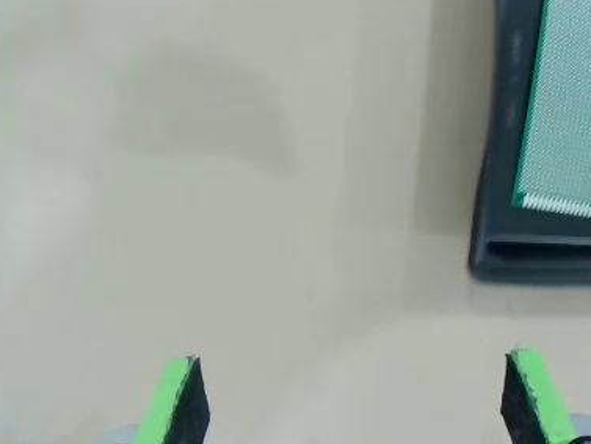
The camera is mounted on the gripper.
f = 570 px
I'd like to know the distance between the tray at [494, 121] and the spot at [308, 165]. A rough figure will do.
9 centimetres
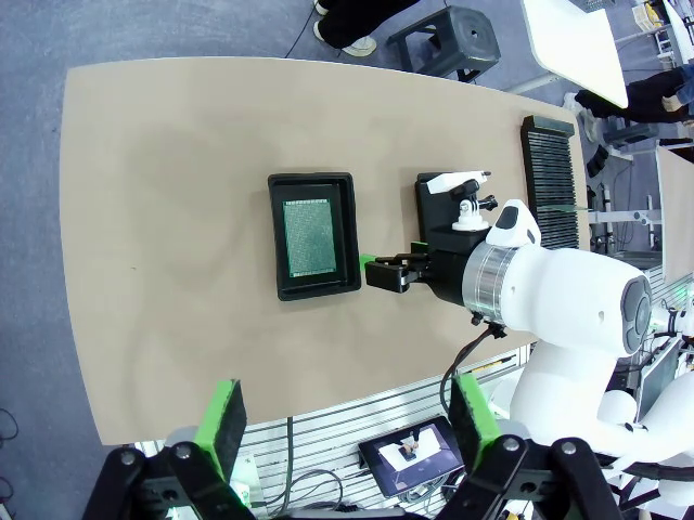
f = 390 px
I'd like to know the distance between the tray at [347, 232] and the spot at [511, 280]. A rough figure will do.
34 centimetres
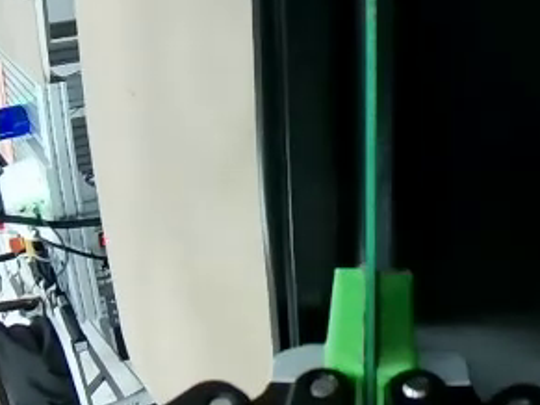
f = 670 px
I'd like to know the distance between the spot at [171, 62] and the spot at [334, 402]. A rough figure will do.
24 centimetres
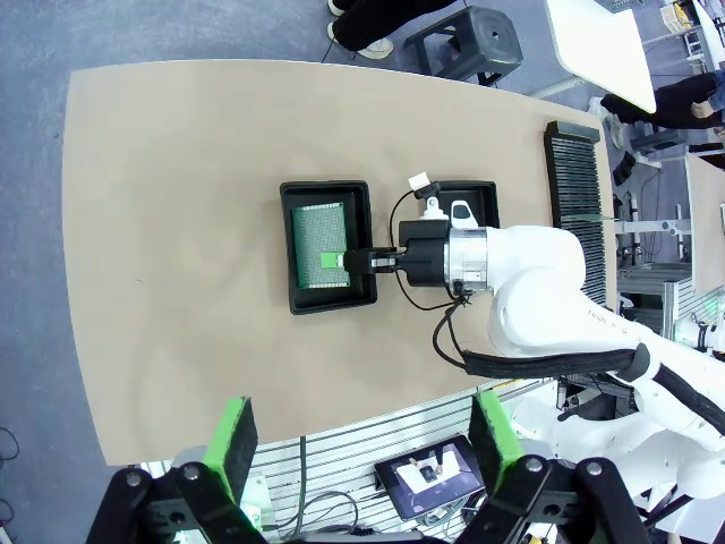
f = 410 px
I'd like to know the distance between the BCB at [318, 243] and the spot at [377, 18]. A rough figure will do.
102 centimetres
